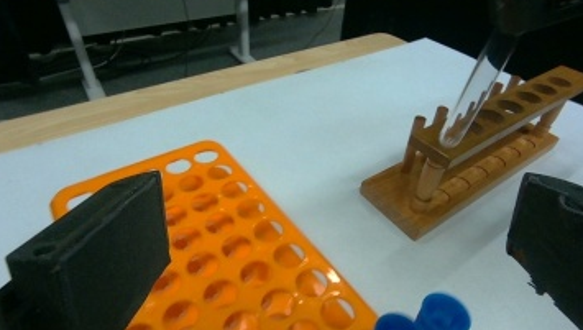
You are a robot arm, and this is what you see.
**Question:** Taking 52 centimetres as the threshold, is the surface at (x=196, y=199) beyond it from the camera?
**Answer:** No

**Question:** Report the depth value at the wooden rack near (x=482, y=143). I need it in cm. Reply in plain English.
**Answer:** I'd say 24.9 centimetres.

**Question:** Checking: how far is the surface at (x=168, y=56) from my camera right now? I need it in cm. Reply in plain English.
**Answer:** 196.9 centimetres from the camera.

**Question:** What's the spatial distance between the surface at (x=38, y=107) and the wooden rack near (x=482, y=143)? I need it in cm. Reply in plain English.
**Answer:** 179.2 centimetres

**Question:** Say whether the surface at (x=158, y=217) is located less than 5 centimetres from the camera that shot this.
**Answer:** No

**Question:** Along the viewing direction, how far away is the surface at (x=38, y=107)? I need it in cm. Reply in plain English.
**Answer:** Close to 155.0 centimetres.

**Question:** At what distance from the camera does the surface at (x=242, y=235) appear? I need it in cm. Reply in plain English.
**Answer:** The depth is 22.2 centimetres.

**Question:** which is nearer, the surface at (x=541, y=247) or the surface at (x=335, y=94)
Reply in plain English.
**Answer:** The surface at (x=541, y=247) is nearer.

